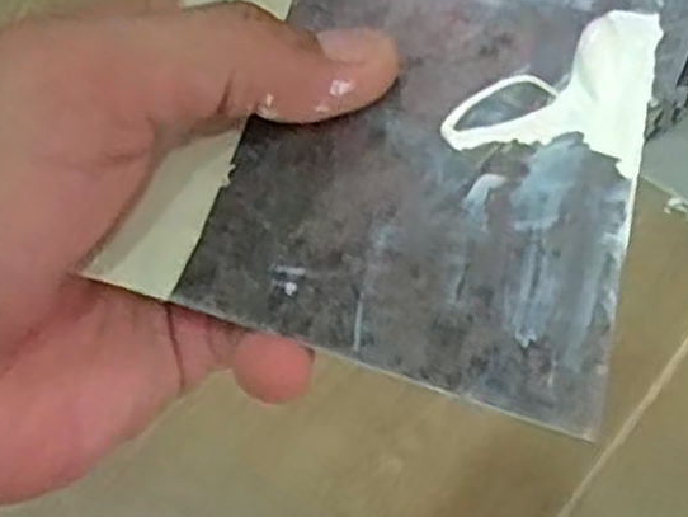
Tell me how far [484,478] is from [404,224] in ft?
1.233

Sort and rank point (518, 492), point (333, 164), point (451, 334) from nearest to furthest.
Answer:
1. point (451, 334)
2. point (333, 164)
3. point (518, 492)

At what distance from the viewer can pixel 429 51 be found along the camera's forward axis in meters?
0.200

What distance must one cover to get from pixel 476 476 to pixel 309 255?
14.84 inches

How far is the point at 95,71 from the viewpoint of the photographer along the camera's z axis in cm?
16.9

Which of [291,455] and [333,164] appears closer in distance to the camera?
[333,164]

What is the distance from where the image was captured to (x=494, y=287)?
16.8 cm

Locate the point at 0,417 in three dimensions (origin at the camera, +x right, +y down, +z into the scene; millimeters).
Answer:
(-63, 29, 186)

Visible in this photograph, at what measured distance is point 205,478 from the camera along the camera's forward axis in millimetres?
542

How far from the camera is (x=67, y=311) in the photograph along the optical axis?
18.7cm

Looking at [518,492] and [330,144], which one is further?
[518,492]

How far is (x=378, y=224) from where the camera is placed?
0.588ft

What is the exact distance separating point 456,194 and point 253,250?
38 mm

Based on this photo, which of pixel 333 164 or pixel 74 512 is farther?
pixel 74 512

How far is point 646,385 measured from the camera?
535 mm

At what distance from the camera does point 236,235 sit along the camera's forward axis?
0.182m

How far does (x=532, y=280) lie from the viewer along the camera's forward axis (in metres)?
0.167

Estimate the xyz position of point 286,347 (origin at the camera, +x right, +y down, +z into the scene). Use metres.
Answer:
(-0.010, 0.015, 0.169)

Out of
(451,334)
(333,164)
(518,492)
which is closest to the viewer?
(451,334)

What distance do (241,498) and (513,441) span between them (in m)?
0.149

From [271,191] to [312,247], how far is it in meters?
0.016

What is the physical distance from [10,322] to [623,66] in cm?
12.4

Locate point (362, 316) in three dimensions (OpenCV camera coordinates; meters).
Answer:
(0.003, 0.010, 0.169)
